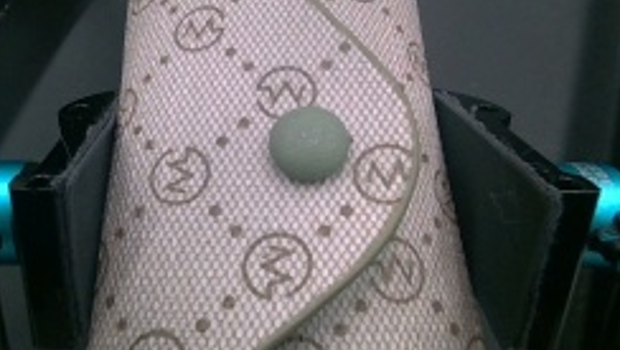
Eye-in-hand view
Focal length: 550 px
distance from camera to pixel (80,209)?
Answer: The depth at pixel (80,209) is 6.8cm.
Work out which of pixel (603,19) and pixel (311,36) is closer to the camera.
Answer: Between pixel (603,19) and pixel (311,36), the one closer to the camera is pixel (311,36).
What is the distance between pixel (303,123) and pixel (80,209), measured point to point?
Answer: Pixel (80,209) lies at a distance from pixel (303,123) of about 3.1cm.
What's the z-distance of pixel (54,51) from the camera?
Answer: Pixel (54,51) appears at a camera distance of 13.3cm.
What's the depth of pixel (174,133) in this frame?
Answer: From the viewpoint of this photo, pixel (174,133) is 6.9cm away.
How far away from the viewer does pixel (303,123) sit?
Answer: The z-distance from the camera to pixel (303,123) is 6.5cm.
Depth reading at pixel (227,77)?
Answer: Seen from the camera, pixel (227,77) lies at a depth of 7.1cm.
